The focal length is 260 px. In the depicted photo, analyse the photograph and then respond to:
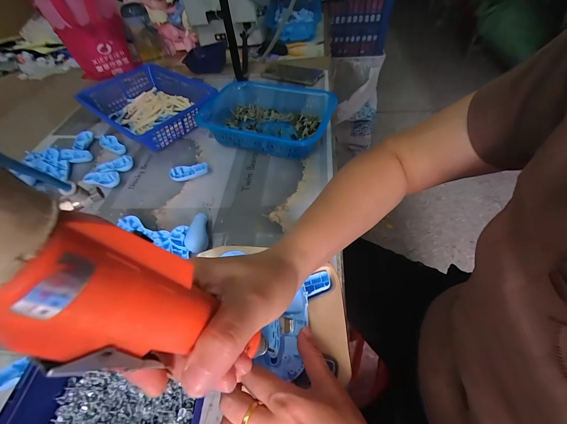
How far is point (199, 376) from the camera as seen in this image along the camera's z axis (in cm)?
12.4

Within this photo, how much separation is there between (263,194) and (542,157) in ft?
1.138

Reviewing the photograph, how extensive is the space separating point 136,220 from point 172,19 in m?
0.758

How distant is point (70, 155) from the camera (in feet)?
1.781

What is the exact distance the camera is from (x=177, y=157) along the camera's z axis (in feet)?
1.784

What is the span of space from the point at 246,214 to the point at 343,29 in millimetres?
1241

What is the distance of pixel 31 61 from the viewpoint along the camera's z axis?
2.851 ft

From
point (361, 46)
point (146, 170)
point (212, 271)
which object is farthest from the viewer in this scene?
point (361, 46)

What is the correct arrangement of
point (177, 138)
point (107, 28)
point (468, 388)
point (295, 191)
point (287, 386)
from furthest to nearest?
point (107, 28) → point (177, 138) → point (295, 191) → point (468, 388) → point (287, 386)

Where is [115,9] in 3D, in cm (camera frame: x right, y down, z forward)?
(-44.7, -54.1, 69.4)

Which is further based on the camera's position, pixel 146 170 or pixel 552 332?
pixel 146 170

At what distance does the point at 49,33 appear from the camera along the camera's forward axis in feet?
2.730

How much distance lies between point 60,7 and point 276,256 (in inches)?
34.21

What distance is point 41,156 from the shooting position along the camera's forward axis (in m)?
0.524

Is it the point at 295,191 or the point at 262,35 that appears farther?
the point at 262,35

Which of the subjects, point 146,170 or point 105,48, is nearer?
point 146,170

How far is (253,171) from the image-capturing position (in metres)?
0.498

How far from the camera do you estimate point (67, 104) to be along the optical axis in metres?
0.851

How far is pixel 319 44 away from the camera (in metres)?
0.819

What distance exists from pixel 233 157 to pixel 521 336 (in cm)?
47.0

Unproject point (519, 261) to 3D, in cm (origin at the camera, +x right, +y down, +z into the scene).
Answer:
(17.9, 3.7, 19.6)

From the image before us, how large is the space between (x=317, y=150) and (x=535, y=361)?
1.360 ft

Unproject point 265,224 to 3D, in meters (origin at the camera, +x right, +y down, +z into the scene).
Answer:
(-0.029, 0.020, 0.415)
